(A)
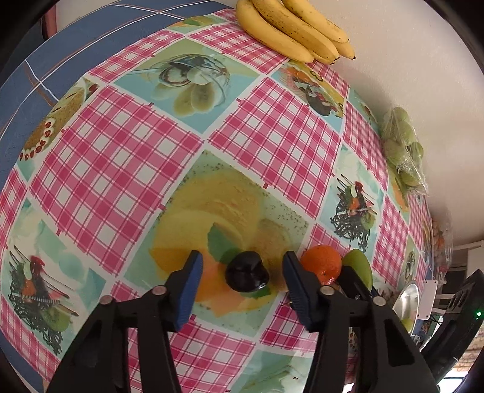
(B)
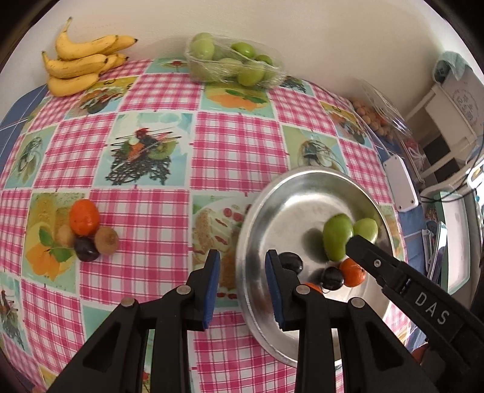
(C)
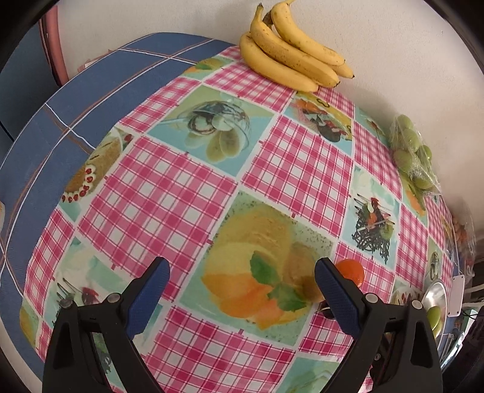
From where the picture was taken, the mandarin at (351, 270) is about 14.1 centimetres away.
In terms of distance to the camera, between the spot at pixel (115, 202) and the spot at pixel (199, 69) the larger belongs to the spot at pixel (199, 69).
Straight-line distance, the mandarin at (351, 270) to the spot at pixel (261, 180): 12.4 centimetres.
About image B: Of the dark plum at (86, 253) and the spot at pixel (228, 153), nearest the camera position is the dark plum at (86, 253).
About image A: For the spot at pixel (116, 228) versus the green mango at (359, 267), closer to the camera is the spot at pixel (116, 228).
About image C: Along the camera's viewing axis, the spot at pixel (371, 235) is 19.4 centimetres out.
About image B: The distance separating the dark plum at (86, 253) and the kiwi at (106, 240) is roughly 2.8 centimetres.
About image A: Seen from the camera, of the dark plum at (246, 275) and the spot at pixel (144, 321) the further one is the dark plum at (246, 275).
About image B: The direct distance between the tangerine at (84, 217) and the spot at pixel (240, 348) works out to 19.7 centimetres.
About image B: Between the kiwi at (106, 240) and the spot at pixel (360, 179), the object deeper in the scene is the spot at pixel (360, 179).
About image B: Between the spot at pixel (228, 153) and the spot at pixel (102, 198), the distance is 16.0 centimetres.
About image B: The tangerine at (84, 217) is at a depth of 12.8 centimetres.
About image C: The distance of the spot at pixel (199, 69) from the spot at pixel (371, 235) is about 35.8 centimetres.
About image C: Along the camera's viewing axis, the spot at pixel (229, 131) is 20.1 centimetres out.
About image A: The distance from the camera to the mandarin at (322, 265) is 13.1 centimetres.
